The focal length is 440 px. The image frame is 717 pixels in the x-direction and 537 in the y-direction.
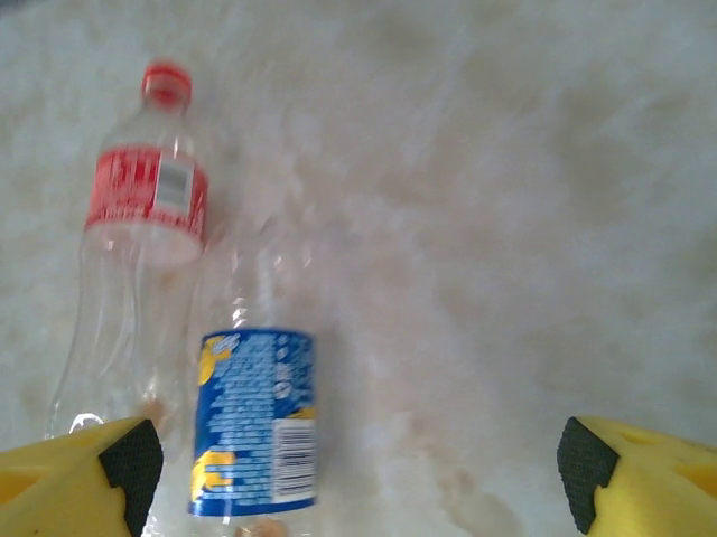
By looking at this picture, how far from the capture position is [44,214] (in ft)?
0.97

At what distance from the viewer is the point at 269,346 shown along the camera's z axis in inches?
7.85

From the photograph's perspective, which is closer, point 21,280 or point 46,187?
point 21,280

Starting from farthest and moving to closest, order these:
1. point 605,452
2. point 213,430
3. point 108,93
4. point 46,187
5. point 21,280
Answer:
point 108,93
point 46,187
point 21,280
point 213,430
point 605,452

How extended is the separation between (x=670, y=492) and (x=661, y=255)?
25.2 centimetres

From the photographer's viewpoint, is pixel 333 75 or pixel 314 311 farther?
pixel 333 75

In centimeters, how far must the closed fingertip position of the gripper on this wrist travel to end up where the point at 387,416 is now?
15.3

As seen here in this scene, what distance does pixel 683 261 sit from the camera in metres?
0.27

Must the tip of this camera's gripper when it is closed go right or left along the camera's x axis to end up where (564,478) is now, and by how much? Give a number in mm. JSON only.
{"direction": "right", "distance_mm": 43}

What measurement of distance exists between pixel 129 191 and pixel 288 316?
0.11 m

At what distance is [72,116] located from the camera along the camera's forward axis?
327mm

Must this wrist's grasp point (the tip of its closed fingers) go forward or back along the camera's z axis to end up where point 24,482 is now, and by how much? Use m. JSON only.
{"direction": "back", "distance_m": 0.024}

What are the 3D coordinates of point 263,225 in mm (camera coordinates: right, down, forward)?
(-62, -31, 286)

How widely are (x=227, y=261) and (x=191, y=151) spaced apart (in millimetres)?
88

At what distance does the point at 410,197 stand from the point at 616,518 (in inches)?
9.21

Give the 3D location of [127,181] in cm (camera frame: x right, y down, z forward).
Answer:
(-12.2, -4.8, 23.0)

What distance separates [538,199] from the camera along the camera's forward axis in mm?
286

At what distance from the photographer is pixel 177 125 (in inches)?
11.96

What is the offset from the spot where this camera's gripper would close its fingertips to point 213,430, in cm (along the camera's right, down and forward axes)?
(-6.2, 3.2, 9.3)

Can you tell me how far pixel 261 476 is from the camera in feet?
0.59

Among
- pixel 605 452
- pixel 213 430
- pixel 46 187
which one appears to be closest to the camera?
pixel 605 452

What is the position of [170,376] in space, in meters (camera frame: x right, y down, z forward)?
(-0.105, 0.058, 0.246)

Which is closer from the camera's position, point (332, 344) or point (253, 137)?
point (332, 344)

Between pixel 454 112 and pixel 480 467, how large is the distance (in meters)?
0.23

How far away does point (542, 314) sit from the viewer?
258mm

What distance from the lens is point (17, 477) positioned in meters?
0.07

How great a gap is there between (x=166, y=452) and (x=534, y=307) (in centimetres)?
22.2
